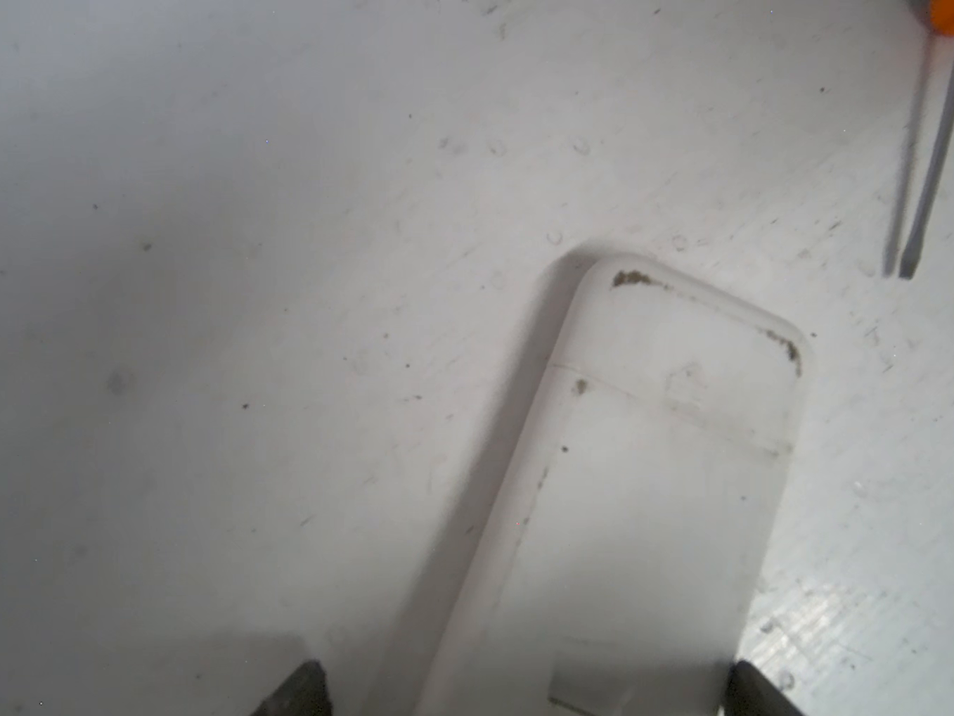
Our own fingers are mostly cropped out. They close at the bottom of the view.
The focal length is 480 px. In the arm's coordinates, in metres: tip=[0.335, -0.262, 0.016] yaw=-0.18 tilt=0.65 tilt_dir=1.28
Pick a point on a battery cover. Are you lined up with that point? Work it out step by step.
Battery cover: pixel (624, 570)
Going straight down, the gripper lands at: (518, 686)
Error right in the picture ~ 0.020 m
Error up in the picture ~ 0.021 m
Picture right, in the arm's axes = (cos(yaw), sin(yaw)) = (cos(-0.18), sin(-0.18)) = (0.984, -0.179)
Picture up, in the arm's axes = (-sin(yaw), cos(yaw)) = (0.179, 0.984)
Move = error right * picture right + error up * picture up = 0.020 * (0.984, -0.179) + 0.021 * (0.179, 0.984) = (0.023, 0.017) m
New position = tip + move = (0.335, -0.262) + (0.023, 0.017) = (0.358, -0.245) m
Distance to move = sqrt(0.023**2 + 0.017**2) = 0.029 m
Lined up (within 0.02 m)? 0.029 >= 0.02, so no
